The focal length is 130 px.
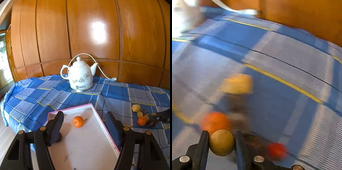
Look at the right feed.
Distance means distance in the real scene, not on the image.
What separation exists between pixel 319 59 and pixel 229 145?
280 mm

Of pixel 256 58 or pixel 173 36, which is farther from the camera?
pixel 173 36

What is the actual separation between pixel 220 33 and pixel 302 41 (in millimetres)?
225

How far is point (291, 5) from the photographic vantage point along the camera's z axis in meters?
0.339

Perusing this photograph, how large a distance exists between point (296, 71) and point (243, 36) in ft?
0.536

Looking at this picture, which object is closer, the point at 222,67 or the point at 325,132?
the point at 325,132

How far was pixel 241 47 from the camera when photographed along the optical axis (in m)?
0.297

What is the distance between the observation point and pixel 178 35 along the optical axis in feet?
1.145

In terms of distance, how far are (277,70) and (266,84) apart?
1.70 inches

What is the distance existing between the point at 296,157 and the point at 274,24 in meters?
0.359

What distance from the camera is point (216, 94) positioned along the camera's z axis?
8.60 inches

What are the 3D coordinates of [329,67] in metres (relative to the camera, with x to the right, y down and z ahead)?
(0.175, -0.044, 0.272)

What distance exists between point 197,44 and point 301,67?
0.256 m

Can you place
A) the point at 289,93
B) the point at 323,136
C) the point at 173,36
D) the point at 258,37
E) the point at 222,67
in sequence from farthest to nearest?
the point at 173,36 → the point at 258,37 → the point at 222,67 → the point at 289,93 → the point at 323,136

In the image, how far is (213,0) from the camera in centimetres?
32.6

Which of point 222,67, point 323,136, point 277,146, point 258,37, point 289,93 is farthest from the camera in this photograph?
point 258,37

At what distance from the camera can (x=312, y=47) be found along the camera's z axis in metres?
0.311

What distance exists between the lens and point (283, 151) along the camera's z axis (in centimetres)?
15.1

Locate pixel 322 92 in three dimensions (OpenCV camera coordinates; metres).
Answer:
(0.131, 0.009, 0.232)

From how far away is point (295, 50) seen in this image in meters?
0.299

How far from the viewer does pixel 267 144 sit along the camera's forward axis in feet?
0.558

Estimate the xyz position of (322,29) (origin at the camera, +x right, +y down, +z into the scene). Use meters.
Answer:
(0.215, -0.173, 0.346)
